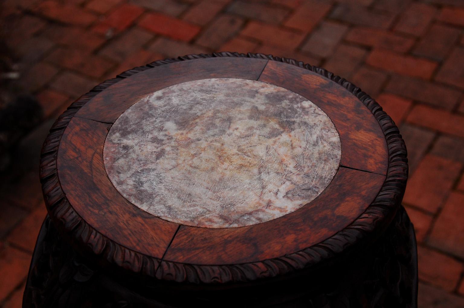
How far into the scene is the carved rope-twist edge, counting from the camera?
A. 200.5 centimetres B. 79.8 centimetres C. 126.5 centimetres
B
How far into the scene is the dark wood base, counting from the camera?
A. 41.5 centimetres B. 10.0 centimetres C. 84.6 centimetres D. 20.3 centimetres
C
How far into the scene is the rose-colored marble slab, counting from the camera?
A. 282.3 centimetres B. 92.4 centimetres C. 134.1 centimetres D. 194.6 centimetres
B
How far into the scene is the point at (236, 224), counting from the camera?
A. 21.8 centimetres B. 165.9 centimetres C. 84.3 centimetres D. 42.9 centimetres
C
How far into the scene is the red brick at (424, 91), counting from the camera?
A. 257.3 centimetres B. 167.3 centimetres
B
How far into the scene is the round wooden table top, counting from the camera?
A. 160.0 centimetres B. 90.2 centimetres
B
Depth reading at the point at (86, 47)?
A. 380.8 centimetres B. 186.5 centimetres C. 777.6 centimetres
B
